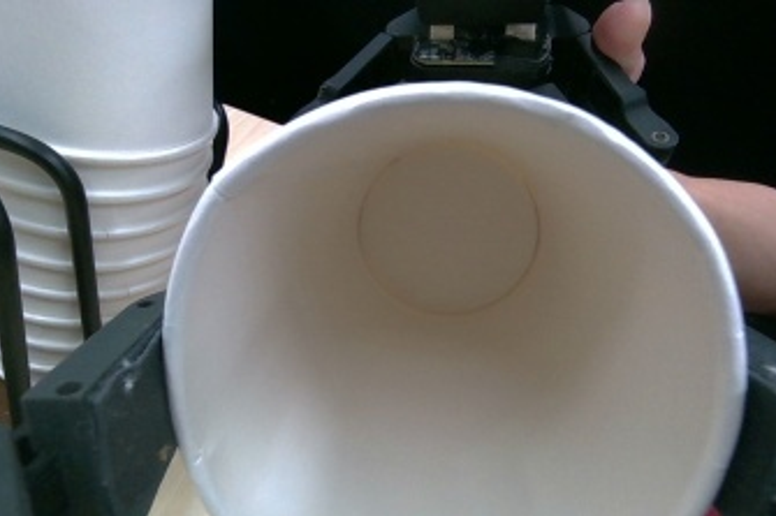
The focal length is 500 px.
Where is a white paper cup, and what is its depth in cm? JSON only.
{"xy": [455, 329], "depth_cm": 14.5}
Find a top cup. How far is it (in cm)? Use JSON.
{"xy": [84, 72], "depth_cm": 14.2}
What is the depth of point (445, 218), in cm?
14.3
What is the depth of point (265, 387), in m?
0.094
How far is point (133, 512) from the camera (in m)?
0.068
